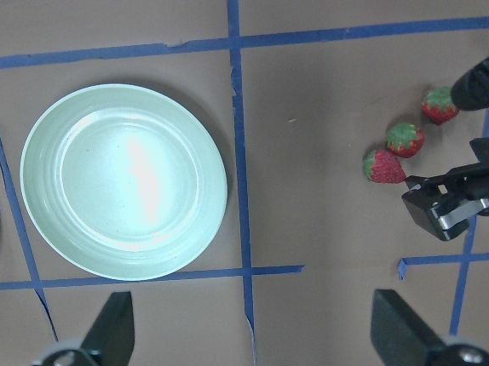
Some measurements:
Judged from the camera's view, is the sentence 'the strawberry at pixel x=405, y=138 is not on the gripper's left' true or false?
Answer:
True
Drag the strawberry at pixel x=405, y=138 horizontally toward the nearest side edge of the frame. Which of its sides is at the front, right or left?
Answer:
Right
